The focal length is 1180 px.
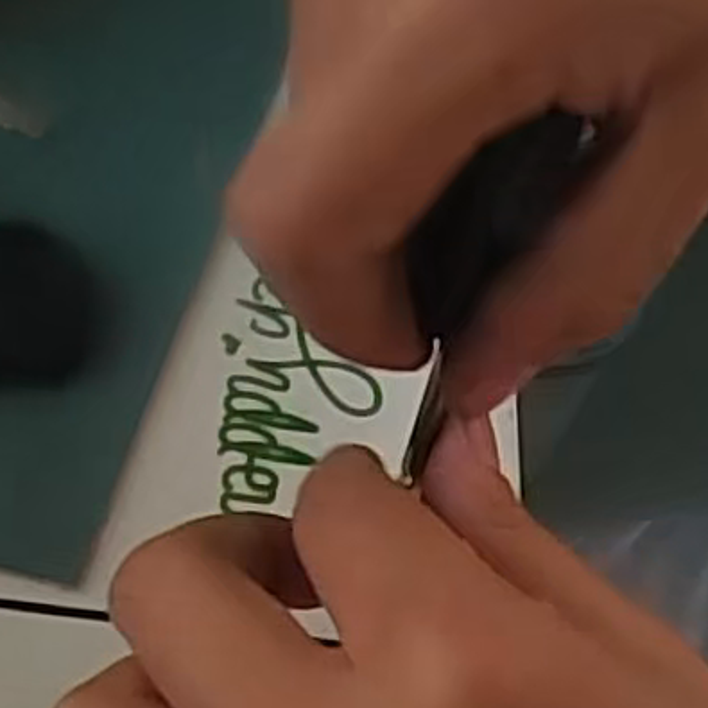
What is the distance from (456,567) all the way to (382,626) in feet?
0.04

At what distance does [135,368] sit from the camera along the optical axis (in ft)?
0.77

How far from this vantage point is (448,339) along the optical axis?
16.6cm

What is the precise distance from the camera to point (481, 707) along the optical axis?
0.13 metres

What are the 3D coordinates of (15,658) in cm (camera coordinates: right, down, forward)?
(-5.8, 5.2, 19.9)

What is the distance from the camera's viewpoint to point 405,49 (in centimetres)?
13.2

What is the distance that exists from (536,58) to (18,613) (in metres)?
0.13

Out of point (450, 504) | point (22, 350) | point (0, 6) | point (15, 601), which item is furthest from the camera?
point (0, 6)

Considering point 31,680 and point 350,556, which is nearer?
point 350,556

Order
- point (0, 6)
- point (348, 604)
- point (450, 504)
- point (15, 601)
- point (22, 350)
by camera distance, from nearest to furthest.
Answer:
point (348, 604) < point (450, 504) < point (15, 601) < point (22, 350) < point (0, 6)

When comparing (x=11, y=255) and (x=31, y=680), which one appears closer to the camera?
(x=31, y=680)

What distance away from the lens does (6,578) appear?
0.680 ft

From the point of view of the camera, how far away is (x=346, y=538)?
15.4 centimetres

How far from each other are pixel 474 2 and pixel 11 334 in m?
0.14

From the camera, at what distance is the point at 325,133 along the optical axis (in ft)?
0.44

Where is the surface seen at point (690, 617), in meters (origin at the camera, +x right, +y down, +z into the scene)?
(0.117, 0.092, 0.422)

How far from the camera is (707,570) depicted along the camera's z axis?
43.6cm

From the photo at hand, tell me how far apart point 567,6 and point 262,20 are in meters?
0.20

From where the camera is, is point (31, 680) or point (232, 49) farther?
point (232, 49)

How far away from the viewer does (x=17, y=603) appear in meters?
0.20

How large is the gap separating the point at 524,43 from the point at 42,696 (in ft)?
0.43

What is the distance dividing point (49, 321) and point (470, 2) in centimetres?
13.5

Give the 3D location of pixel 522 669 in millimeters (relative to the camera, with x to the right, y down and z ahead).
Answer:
(19, 35, 133)
